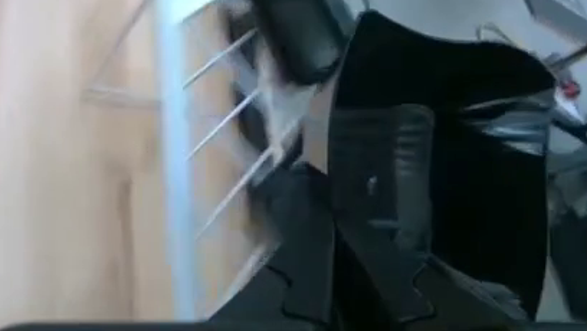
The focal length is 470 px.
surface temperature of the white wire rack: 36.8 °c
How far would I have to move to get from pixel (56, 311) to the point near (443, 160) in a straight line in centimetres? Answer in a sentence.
The Euclidean distance from pixel (56, 311) to the point near (443, 160) measures 24.9cm.

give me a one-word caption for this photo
blurry

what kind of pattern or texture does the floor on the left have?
light wood grain

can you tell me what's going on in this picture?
it's a blurry, tilted view of some dark black objects next to a white wire rack, with a light wood floor on the left.

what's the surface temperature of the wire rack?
36.8 °c

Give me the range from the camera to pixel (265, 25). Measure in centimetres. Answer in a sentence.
Pixel (265, 25) appears at a camera distance of 23.2cm.

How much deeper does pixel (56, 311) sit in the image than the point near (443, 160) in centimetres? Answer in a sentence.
Pixel (56, 311) is farther from the camera than the point near (443, 160) by 14.5cm.

